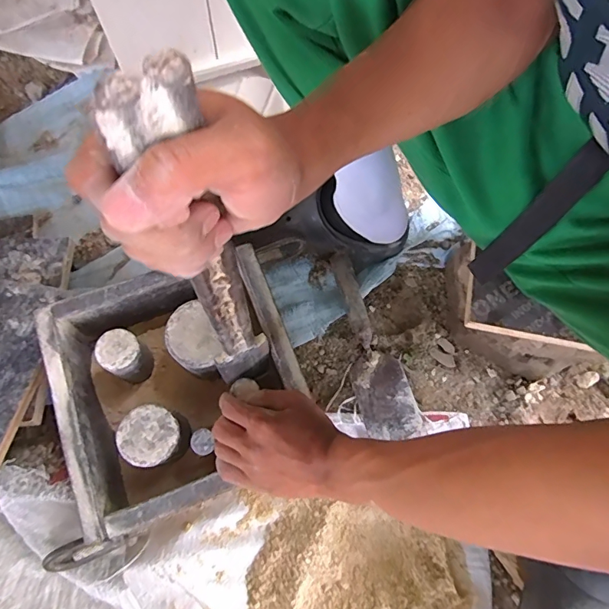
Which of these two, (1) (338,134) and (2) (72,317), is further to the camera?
(2) (72,317)

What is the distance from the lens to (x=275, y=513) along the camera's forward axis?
512mm

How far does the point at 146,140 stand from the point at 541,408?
571 millimetres

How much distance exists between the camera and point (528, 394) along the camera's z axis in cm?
55.9

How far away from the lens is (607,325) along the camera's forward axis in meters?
0.31

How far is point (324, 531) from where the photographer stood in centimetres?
48.5

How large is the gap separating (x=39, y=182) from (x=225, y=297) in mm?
509

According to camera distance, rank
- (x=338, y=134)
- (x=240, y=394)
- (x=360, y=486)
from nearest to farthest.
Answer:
(x=338, y=134) → (x=360, y=486) → (x=240, y=394)

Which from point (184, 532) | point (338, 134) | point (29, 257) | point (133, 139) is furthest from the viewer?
point (29, 257)

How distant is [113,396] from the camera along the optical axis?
50.6 cm

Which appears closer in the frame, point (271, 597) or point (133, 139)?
point (133, 139)

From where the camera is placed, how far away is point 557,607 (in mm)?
394

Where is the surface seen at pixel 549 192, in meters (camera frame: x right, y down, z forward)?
(0.186, -0.085, 0.337)

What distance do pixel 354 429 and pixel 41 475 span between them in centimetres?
35.5

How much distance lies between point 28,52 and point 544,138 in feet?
2.71

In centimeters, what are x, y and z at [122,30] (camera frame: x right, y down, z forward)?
(-17.2, -25.8, 41.7)

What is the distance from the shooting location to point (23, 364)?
19.53 inches

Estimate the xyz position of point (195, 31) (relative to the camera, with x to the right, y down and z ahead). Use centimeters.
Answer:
(-11.1, -27.7, 44.9)

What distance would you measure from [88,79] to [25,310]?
0.42 metres

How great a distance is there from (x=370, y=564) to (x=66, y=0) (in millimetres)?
1020

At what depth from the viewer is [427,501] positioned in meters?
0.25

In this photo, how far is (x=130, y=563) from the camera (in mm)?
465

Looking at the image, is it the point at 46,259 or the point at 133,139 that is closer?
the point at 133,139
